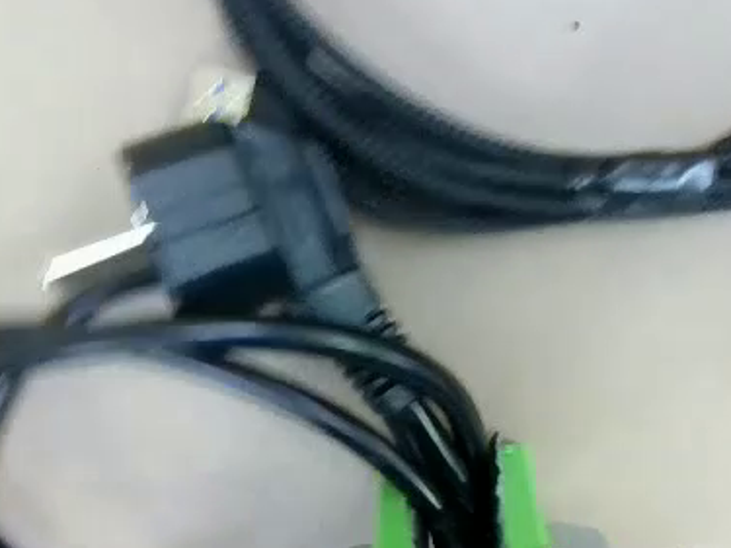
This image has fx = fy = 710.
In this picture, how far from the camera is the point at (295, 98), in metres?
around 0.127 m
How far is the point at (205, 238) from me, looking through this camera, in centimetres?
around 11.8 cm
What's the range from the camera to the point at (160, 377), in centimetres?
around 15.4 cm
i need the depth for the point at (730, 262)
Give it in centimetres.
around 13.5 cm
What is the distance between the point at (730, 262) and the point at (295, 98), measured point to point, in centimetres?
around 9.4 cm
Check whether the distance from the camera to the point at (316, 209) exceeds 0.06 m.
yes
